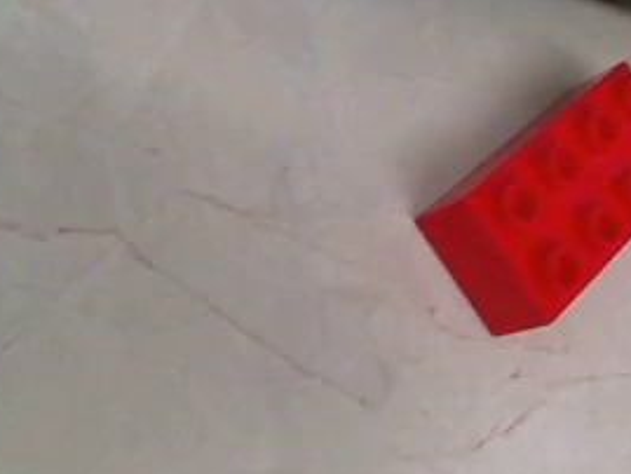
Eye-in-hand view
How much extra depth does point x=479, y=127 have over point x=191, y=296? Reply in plain English.
4.2 centimeters more distance.
From the camera, how far is point x=559, y=38? Reply in plain English.
That's 23.1 centimeters.
Taking point x=294, y=299 as the reference, how far behind it is point x=411, y=38 in depth? Reply in plain English.
Point x=411, y=38 is farther by 2.9 centimeters.
